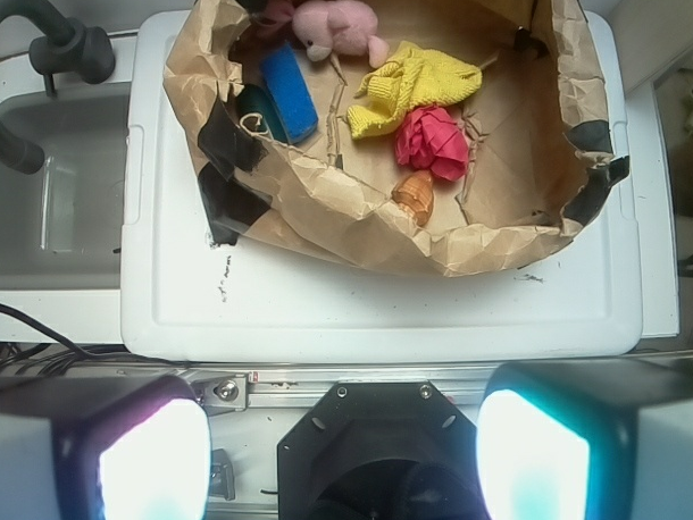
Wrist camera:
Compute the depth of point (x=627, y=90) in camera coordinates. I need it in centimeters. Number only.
29.5
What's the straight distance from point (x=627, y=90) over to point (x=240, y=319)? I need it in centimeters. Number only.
36.4
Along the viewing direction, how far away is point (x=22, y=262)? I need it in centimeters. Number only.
30.4
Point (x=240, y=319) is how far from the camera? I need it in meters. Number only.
0.281
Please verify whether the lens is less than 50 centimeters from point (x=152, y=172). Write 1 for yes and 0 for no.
1
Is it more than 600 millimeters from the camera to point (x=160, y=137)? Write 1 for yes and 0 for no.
0
